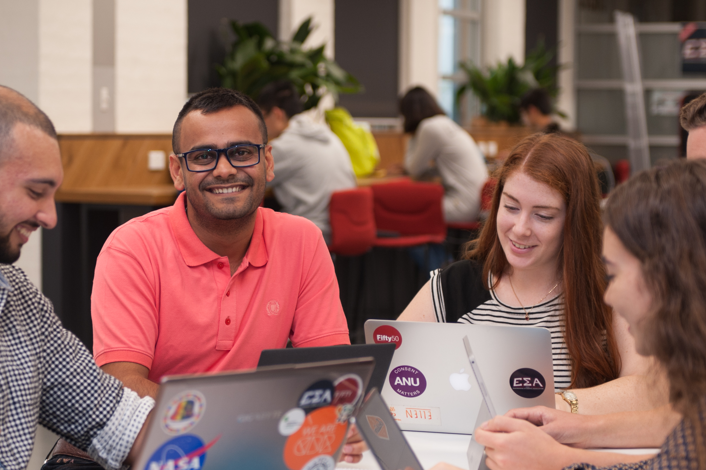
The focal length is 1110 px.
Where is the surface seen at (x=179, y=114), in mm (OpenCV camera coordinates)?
(-402, -279, 2579)

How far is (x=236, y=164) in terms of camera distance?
8.21 feet

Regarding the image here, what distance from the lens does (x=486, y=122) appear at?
1049cm

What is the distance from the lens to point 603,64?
13.0 meters

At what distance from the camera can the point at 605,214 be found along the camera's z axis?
154 cm

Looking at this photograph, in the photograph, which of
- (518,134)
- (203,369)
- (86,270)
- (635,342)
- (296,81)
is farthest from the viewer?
(518,134)

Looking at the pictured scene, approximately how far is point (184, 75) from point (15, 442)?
5010 mm

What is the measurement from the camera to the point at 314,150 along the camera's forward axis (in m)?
5.78

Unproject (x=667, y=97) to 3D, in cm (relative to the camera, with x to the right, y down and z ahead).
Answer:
(355, -156, 1272)

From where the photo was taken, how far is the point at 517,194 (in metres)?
2.43

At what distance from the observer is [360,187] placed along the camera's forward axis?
6.25 metres

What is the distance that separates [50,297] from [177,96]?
161cm

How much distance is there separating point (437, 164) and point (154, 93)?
1.96 metres

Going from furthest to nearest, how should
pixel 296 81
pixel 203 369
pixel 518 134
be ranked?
pixel 518 134
pixel 296 81
pixel 203 369

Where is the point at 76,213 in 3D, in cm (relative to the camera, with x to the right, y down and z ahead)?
(-142, -11, 565)

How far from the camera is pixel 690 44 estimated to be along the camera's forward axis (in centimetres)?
1244

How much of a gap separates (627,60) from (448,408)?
24.0 feet

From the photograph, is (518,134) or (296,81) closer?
(296,81)

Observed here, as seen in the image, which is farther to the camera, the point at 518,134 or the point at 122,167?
the point at 518,134

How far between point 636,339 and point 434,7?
8430 mm

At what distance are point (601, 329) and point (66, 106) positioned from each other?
3.94 m

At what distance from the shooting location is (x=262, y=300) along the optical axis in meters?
2.53

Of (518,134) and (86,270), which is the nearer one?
(86,270)
